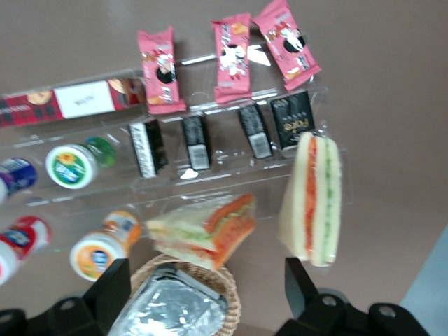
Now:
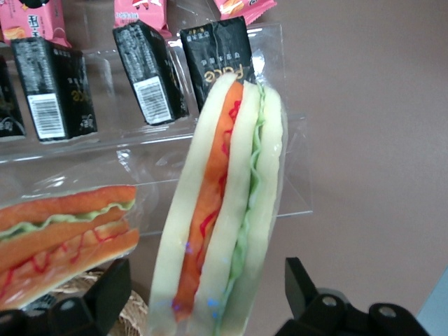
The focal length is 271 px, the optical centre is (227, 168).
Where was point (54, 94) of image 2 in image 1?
[203, 145]
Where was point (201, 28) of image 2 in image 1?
[283, 99]
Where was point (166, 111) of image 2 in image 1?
[266, 150]
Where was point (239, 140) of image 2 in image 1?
[319, 171]
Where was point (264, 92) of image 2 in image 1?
[328, 143]
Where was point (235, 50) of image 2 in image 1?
[303, 111]
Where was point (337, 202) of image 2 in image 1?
[361, 193]
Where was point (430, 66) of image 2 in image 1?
[426, 95]
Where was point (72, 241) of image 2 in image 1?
[236, 225]
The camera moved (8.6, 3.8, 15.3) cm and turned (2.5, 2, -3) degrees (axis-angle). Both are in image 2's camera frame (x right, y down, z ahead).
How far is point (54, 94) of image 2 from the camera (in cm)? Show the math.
In image 1: (203, 145)
Lens distortion: small
With the camera's turn undone = (203, 145) rotated by (-2.5, -2, 3) degrees = (194, 155)
Disparity in x = 194 − 54 = 140 px
Pixels from centre = 194 − 227 = -33 px
Depth = (focal length × move right − pixels from centre × move ahead) ÷ disparity = (271 × 8.6 − (-33) × 15.3) ÷ 140 = (2330.6 − (-504.9)) ÷ 140 = 2835.5 ÷ 140 = 20.3 cm
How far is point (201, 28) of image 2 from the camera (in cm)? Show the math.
In image 1: (283, 99)
Lens distortion: small
With the camera's turn undone = (283, 99) rotated by (-2.5, -2, 3) degrees = (276, 115)
Disparity in y = 115 − 28 = 87 px
Pixels from centre = 115 − 168 = -53 px
Depth = (focal length × move down − pixels from centre × move ahead) ÷ disparity = (271 × 3.8 − (-53) × 15.3) ÷ 87 = (1029.8 − (-810.9)) ÷ 87 = 1840.7 ÷ 87 = 21.2 cm
